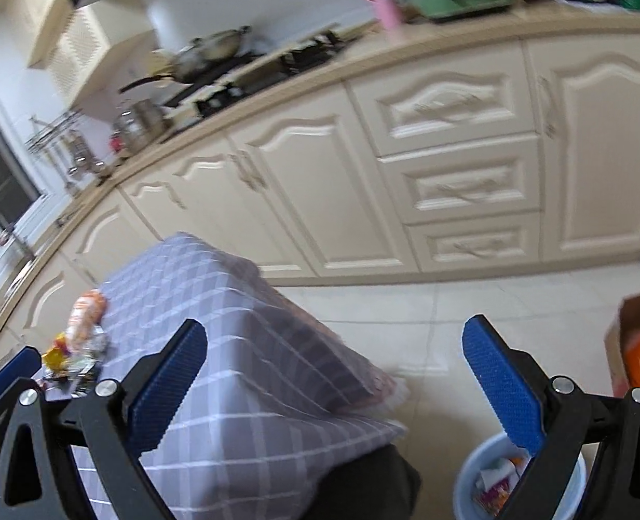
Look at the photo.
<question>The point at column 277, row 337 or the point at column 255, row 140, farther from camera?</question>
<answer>The point at column 255, row 140.</answer>
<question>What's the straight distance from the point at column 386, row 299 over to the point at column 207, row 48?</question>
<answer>About 43.7 inches.</answer>
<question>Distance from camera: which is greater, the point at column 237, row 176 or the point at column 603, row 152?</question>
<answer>The point at column 237, row 176.</answer>
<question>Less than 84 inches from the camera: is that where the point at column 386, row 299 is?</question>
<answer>Yep.</answer>
